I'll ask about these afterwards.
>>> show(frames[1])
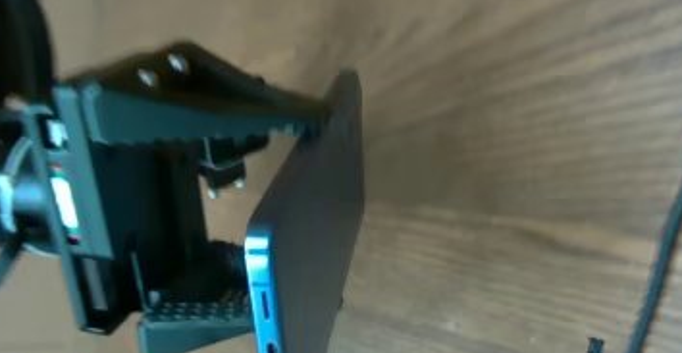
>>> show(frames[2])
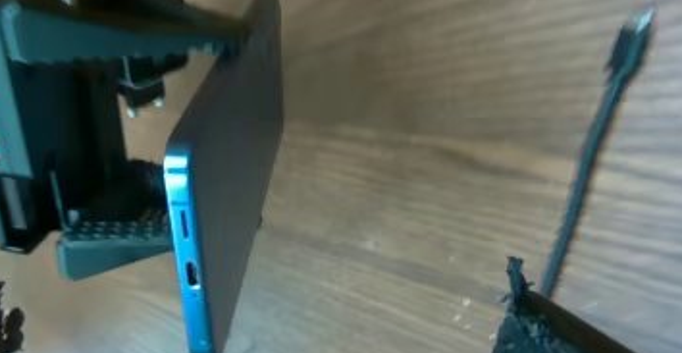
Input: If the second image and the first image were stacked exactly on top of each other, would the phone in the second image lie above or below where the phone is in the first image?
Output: above
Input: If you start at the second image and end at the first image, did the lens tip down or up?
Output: up
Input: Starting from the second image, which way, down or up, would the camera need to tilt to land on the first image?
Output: up
